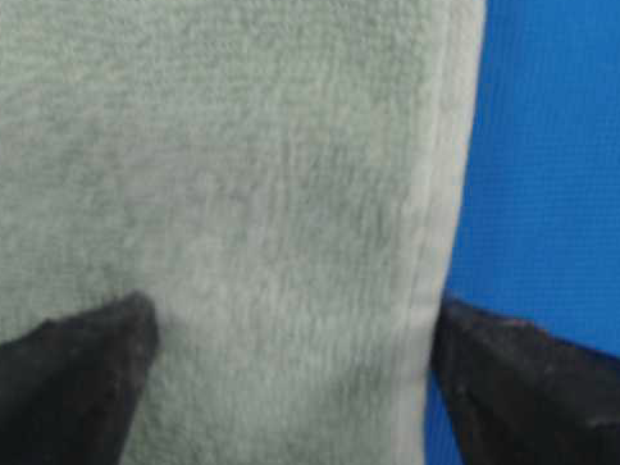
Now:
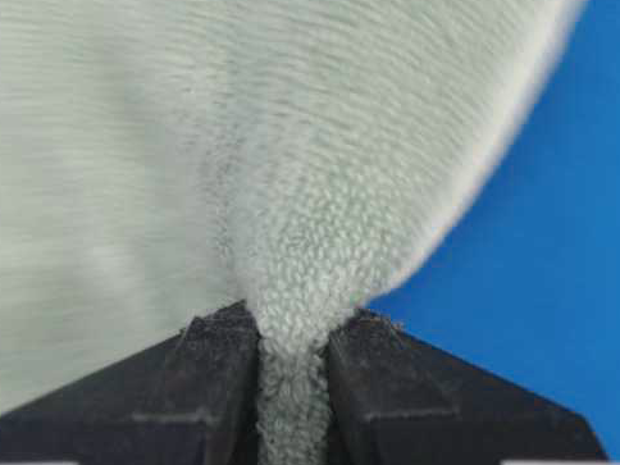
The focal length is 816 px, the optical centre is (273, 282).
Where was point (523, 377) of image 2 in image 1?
on the gripper
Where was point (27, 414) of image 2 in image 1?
on the gripper
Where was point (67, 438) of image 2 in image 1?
on the gripper
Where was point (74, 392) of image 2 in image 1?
on the gripper
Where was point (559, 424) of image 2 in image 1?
on the gripper
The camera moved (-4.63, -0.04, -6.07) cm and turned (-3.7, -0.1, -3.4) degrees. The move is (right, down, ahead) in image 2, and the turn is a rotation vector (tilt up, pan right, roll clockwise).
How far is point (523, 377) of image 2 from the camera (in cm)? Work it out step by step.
Same point in image 1: it moves with the camera, so can't triangulate
Estimated depth ~ 10.9 cm
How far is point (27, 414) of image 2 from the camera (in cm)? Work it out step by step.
Same point in image 1: it moves with the camera, so can't triangulate
Estimated depth ~ 9.5 cm
